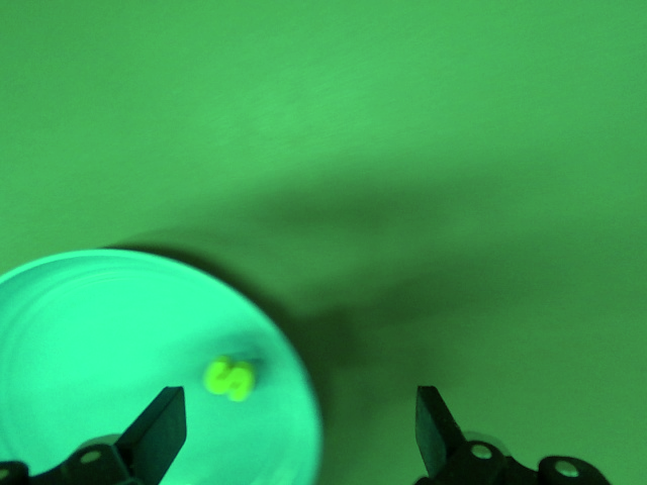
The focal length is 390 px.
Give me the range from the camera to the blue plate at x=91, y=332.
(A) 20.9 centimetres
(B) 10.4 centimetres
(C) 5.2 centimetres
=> A
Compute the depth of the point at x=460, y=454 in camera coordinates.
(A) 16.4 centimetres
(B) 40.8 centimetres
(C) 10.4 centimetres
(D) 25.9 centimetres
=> C
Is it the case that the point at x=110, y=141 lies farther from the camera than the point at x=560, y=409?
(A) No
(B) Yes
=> A
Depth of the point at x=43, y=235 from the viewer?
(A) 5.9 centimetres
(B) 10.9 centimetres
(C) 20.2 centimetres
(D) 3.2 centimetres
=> C
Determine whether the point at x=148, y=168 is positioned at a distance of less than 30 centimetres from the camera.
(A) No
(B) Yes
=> B
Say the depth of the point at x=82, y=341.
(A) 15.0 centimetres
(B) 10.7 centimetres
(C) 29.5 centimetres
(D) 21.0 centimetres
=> D
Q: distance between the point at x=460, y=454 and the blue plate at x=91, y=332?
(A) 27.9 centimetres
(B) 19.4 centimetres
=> B
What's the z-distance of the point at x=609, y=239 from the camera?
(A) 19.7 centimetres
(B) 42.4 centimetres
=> A
